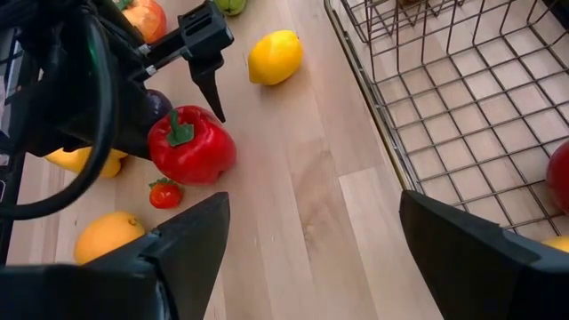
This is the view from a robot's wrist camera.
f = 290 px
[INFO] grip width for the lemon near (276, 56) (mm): 60
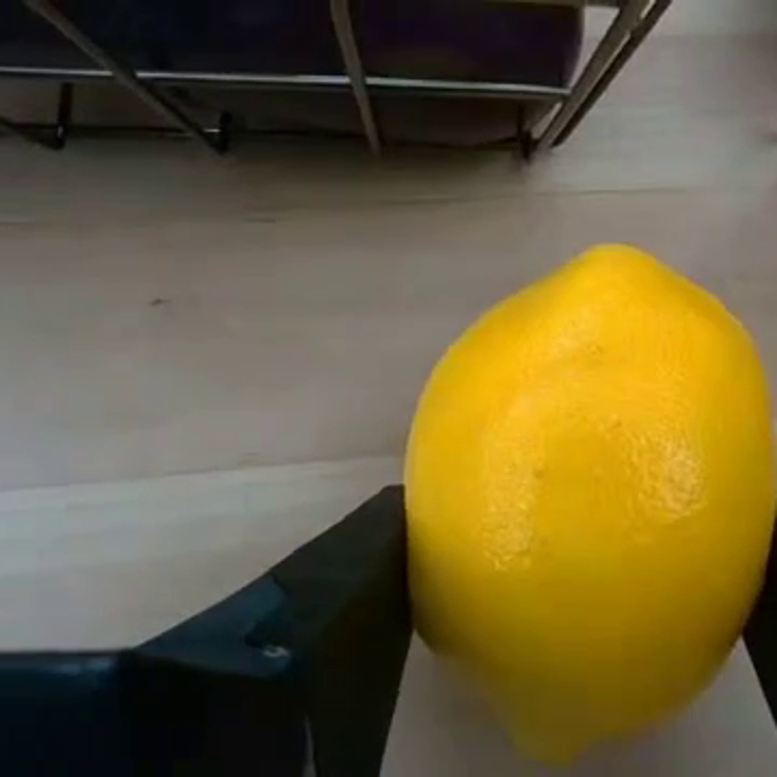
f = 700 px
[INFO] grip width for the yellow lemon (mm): 55
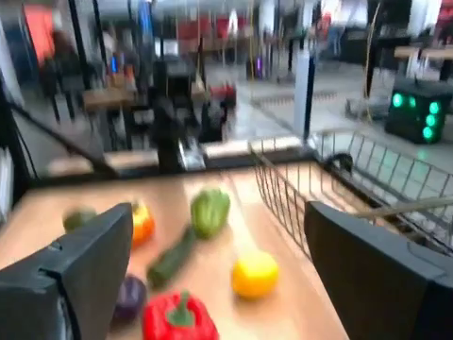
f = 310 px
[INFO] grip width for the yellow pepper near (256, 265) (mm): 60
